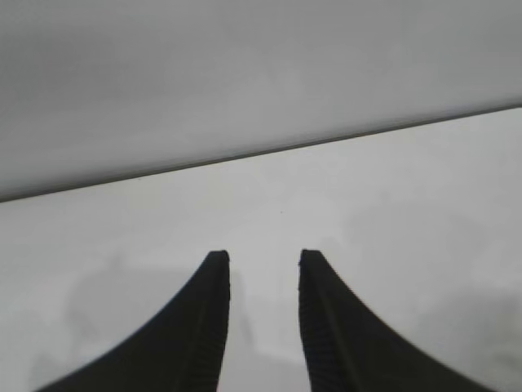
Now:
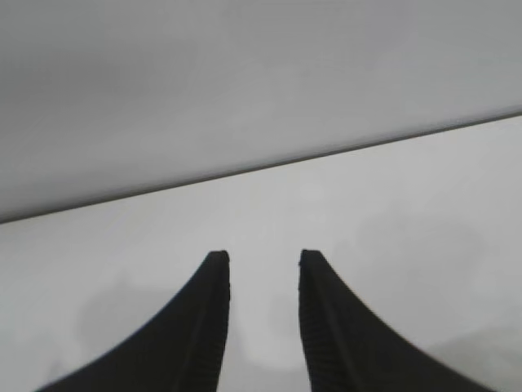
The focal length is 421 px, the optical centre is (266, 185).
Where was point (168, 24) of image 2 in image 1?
out of view
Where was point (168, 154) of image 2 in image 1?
[157, 135]
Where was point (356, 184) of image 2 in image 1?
[363, 172]
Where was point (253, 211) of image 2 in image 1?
[250, 199]
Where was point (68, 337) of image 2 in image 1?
[44, 335]
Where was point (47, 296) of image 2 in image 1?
[21, 290]
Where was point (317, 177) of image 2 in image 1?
[321, 164]
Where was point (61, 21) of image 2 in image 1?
out of view
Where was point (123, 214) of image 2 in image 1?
[107, 200]
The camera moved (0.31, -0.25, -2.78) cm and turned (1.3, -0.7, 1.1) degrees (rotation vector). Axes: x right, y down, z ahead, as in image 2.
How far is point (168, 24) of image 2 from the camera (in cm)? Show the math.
Match in image 1: out of view, so can't triangulate
Depth ≈ 19.7 cm
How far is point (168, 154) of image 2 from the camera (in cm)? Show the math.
Match in image 1: (157, 135)
Lens distortion: small
Without the rotation = (157, 135) rotated by (-1.3, 0.7, -1.1) degrees = (162, 147)
Disparity in y = 147 − 154 = -7 px, too small to triangulate
Depth ≈ 30.6 cm
